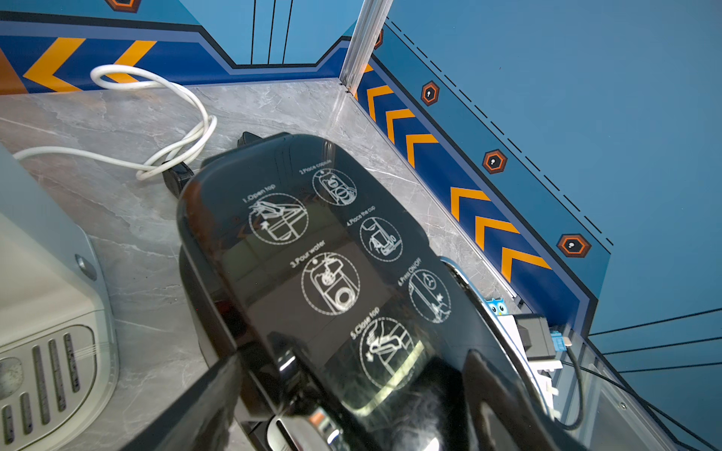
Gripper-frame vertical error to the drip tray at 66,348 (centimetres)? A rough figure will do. down by 10
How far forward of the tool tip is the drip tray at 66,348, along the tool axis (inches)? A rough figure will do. 3
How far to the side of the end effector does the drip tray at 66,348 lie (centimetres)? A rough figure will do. left by 24
